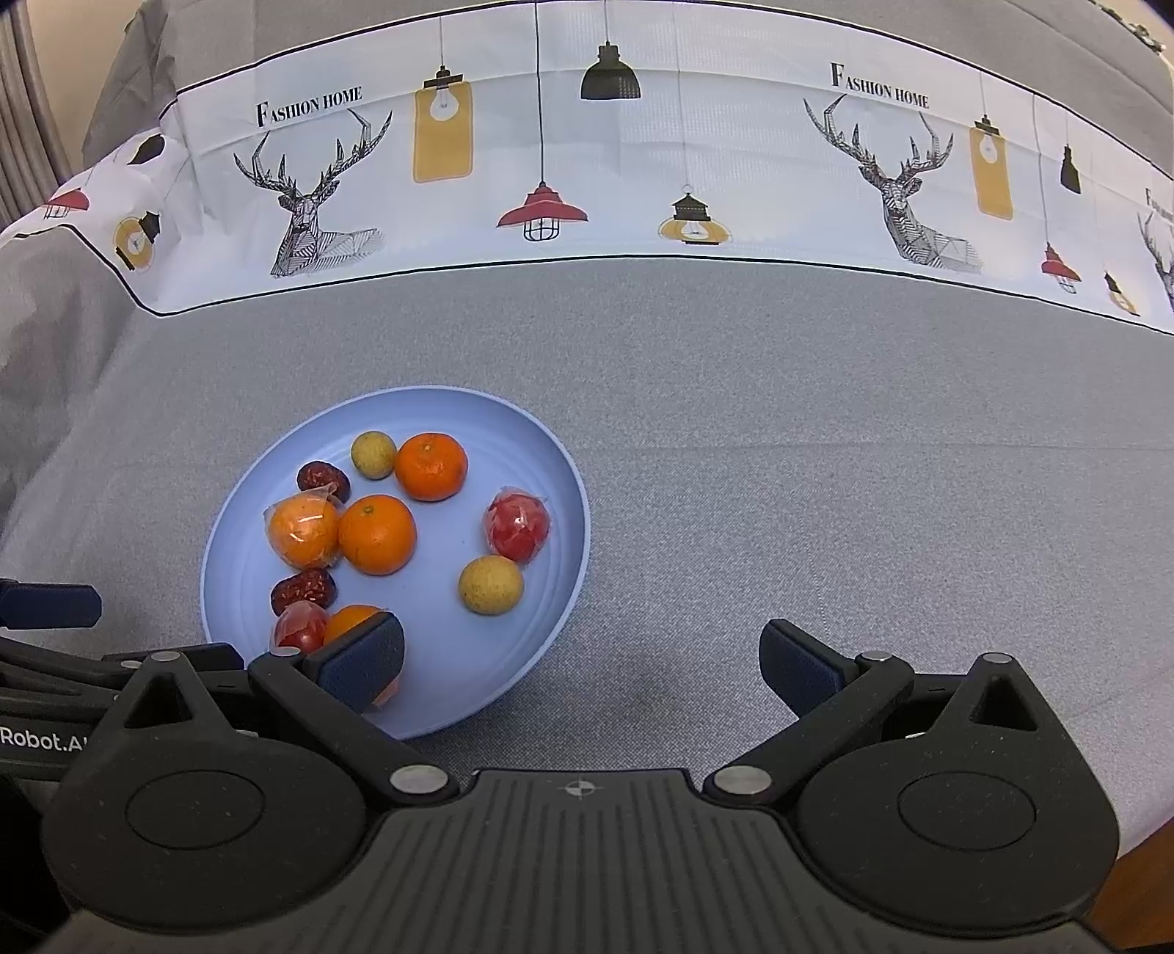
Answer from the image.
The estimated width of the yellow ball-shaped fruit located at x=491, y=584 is 0.03m.
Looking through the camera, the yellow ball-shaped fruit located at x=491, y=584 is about 0.23m away.
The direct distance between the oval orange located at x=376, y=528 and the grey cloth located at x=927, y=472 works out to 0.31m.
